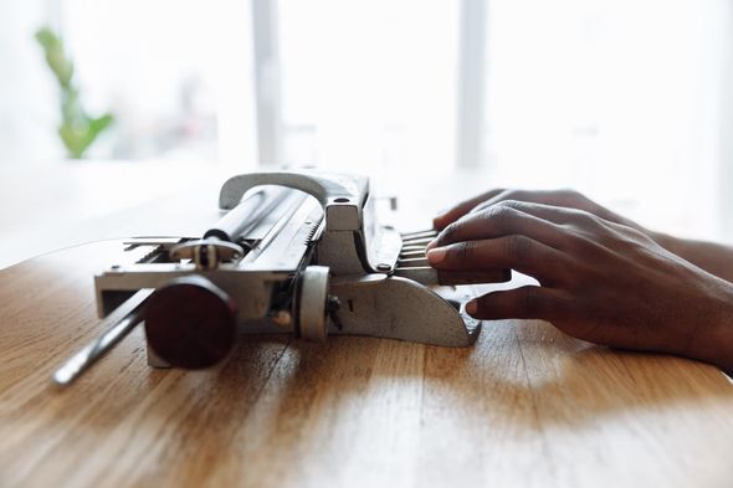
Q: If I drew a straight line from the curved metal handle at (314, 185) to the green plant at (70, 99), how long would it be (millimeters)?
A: 1880 millimeters
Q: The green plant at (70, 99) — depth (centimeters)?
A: 249.3 centimeters
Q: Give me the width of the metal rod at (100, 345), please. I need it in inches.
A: 0.4 inches
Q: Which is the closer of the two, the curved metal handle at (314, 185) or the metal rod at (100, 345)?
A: the metal rod
